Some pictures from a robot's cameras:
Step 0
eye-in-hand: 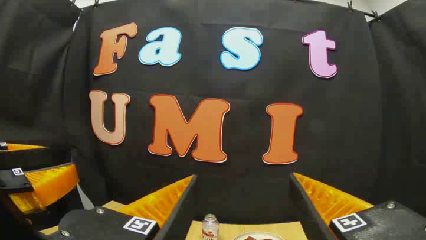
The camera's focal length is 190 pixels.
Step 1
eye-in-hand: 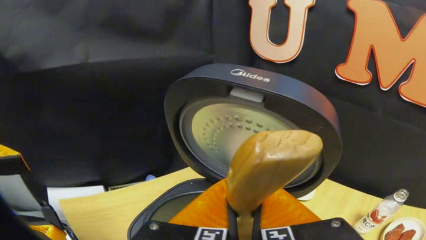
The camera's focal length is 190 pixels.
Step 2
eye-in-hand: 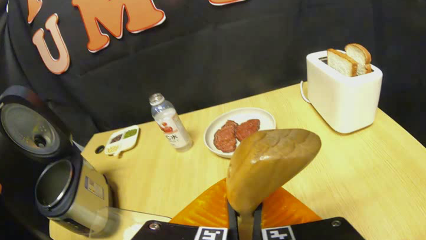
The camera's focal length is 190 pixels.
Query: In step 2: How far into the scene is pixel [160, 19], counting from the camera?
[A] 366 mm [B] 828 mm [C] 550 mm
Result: [C]
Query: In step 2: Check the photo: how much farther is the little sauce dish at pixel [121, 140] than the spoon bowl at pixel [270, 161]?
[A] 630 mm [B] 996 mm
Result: [A]
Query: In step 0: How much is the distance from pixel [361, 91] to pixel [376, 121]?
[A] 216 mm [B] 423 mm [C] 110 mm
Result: [A]
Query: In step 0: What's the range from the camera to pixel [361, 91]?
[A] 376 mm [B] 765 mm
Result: [B]
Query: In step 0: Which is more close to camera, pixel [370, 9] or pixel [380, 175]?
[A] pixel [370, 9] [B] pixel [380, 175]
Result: [B]
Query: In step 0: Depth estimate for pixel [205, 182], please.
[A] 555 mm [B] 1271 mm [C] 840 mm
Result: [C]
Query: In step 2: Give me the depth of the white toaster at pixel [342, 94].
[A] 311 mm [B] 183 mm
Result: [A]
